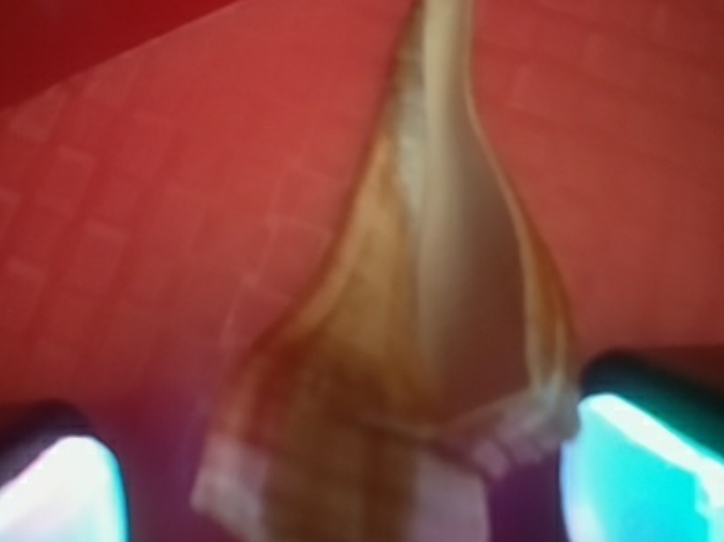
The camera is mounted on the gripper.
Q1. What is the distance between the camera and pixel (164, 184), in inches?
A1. ~3.3 inches.

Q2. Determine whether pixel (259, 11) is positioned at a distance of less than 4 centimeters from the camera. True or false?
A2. False.

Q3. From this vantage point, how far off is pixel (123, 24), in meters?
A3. ~0.083 meters.

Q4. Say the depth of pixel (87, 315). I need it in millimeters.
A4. ~81 millimeters.

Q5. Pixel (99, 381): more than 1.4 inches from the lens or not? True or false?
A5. True.

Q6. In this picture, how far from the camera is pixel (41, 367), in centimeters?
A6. ~8.0 centimeters.

